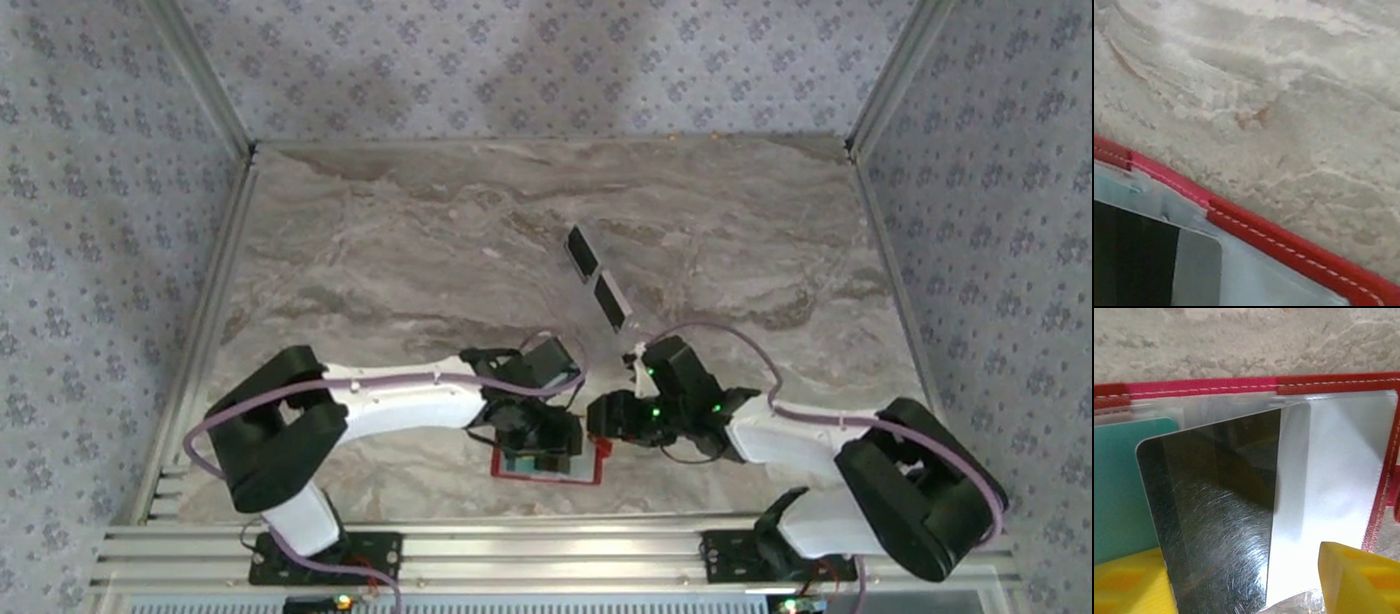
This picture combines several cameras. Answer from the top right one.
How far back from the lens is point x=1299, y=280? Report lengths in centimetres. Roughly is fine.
Looks like 11 centimetres.
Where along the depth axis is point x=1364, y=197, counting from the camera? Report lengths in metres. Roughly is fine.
It's 0.10 metres away.
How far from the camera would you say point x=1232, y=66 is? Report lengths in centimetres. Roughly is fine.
Maybe 12 centimetres.
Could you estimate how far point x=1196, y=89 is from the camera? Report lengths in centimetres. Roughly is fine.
14 centimetres or so.
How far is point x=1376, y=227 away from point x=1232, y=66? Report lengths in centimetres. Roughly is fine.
They're about 5 centimetres apart.
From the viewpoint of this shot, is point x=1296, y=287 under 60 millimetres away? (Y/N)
N.
